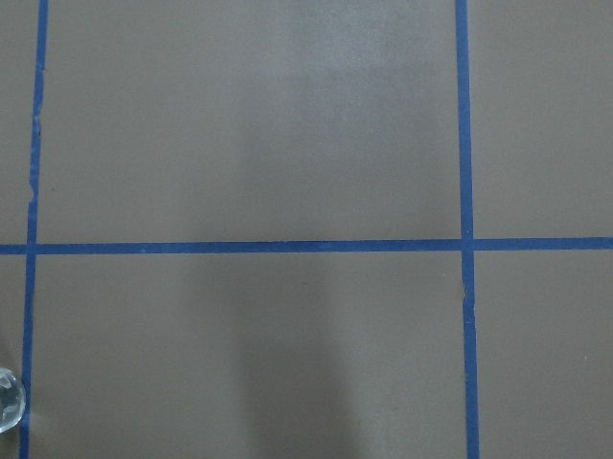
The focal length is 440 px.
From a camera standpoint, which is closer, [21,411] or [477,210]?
[477,210]

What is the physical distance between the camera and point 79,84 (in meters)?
0.427

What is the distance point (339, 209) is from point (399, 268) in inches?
2.88

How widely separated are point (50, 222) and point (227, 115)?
7.80 inches

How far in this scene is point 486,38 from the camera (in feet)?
1.273

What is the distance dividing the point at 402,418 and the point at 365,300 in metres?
0.104

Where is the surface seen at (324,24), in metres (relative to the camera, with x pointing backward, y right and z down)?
(-0.404, 0.015, -0.186)

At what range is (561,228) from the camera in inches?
14.67

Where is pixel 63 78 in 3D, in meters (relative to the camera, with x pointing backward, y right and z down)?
(-0.429, -0.237, -0.145)

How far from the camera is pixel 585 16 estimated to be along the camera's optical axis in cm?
38.0

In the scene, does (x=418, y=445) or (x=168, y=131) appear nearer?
(x=418, y=445)

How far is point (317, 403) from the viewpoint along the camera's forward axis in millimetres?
386

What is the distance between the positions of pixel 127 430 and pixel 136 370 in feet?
0.180

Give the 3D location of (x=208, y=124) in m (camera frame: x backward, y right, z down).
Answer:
(-0.410, -0.092, -0.096)

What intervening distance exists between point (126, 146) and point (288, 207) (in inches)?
6.50

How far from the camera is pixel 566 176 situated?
37.5cm

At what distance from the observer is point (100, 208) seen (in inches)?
16.41

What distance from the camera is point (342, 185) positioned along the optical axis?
1.293 ft

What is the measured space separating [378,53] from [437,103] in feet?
0.229

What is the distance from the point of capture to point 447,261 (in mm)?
381
